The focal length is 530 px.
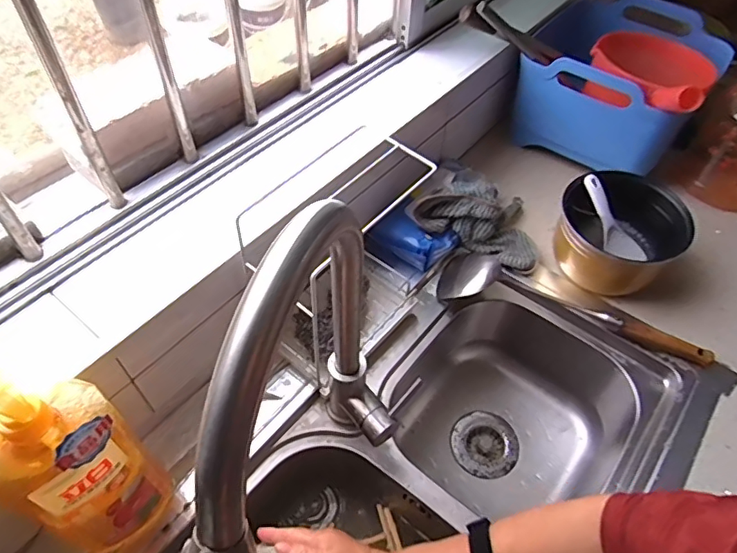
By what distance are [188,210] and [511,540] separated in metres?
0.493

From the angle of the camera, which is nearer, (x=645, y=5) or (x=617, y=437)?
(x=617, y=437)

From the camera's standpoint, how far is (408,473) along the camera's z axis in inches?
25.95

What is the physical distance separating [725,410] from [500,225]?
40.0 cm

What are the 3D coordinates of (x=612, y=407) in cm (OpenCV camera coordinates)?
(37.4, 20.0, 80.3)

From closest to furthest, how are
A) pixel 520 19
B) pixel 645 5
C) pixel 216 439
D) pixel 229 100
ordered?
pixel 216 439 < pixel 229 100 < pixel 645 5 < pixel 520 19

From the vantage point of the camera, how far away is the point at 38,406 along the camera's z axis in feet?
1.390

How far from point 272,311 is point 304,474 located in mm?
535

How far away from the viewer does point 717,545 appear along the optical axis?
30.3 cm

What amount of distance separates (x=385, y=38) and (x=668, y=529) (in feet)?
2.765

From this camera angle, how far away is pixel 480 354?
2.942 feet

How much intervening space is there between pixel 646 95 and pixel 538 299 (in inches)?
13.81

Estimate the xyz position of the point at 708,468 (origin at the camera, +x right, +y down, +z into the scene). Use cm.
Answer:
(42.2, 23.8, 64.8)

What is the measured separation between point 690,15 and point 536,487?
2.893 ft

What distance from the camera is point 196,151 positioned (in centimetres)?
70.8

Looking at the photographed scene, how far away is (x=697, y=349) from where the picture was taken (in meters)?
0.722

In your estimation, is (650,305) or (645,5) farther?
(645,5)

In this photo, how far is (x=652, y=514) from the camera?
368mm

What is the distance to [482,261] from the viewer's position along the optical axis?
0.829 metres

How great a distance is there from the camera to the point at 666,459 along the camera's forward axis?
0.644 metres

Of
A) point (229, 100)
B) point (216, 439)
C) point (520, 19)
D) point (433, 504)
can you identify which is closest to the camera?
point (216, 439)

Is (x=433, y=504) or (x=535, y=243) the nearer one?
(x=433, y=504)

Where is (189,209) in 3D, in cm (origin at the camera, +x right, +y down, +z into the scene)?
(-21.3, -8.0, 63.8)
